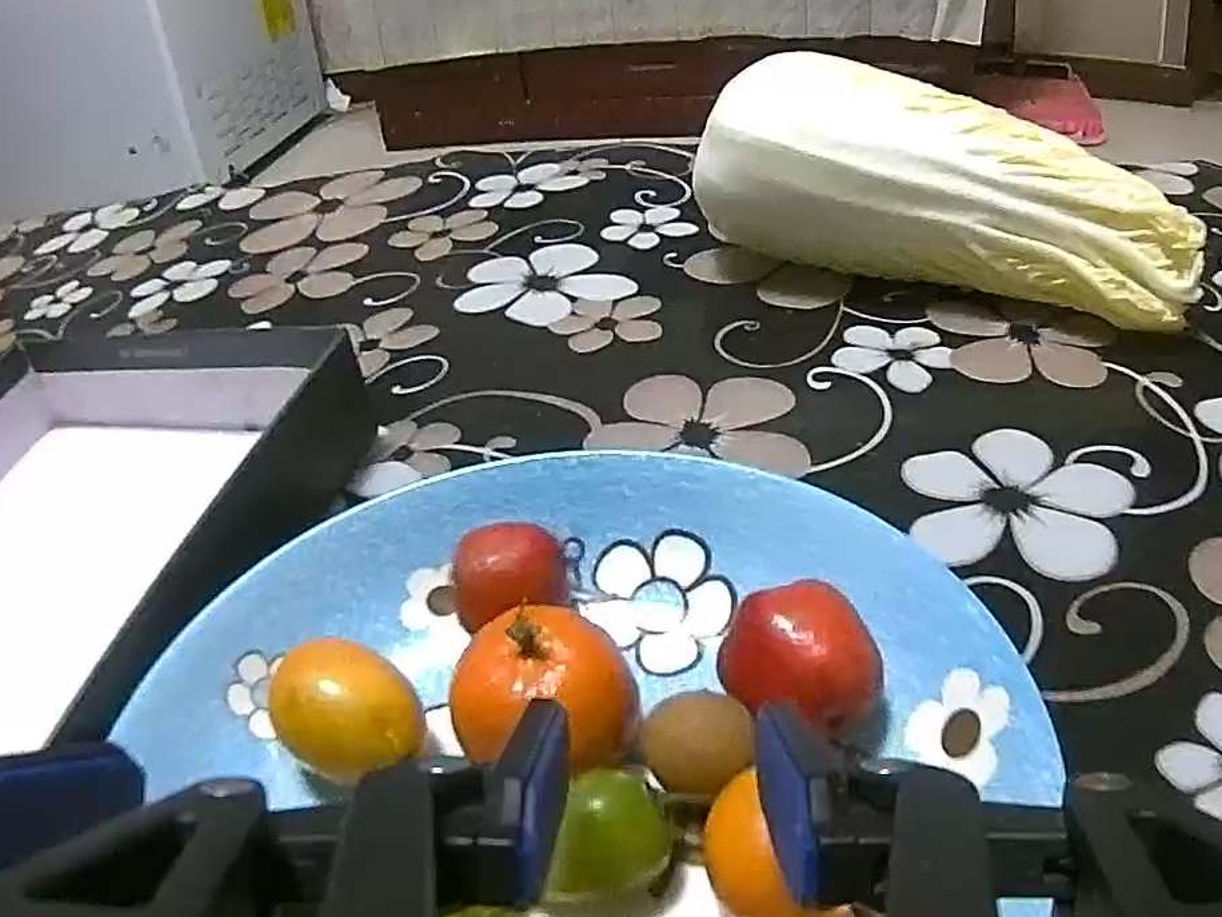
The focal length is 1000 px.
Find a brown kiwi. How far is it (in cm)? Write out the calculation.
Pixel: (693, 740)
Edge pixels: (655, 776), (739, 703)
Apparent size = √((739 − 655)² + (776 − 703)²) = 111 px
Actual size ≈ 2.3 cm
Depth = focal length × actual size / apparent size = 1000 × 2.3 / 111 = 20.7 cm
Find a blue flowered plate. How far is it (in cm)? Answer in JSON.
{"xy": [817, 517], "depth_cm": 23.9}
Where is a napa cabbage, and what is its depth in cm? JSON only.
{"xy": [950, 203], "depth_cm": 34.3}
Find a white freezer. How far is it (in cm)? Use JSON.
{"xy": [110, 10], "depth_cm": 152.5}
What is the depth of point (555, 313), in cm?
39.3
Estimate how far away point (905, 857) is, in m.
0.079
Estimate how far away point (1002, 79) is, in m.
1.814
